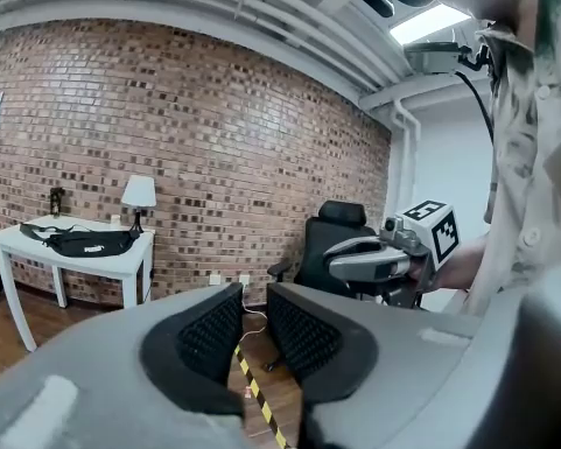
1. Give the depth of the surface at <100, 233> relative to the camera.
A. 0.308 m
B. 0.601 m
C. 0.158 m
B
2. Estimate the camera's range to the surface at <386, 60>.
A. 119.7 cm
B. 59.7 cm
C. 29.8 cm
A
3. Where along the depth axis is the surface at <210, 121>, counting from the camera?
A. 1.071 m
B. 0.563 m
A
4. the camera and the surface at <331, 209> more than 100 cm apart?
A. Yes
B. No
A
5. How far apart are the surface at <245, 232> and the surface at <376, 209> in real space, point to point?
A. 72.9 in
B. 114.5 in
A
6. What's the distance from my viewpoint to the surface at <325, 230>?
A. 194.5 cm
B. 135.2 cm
B
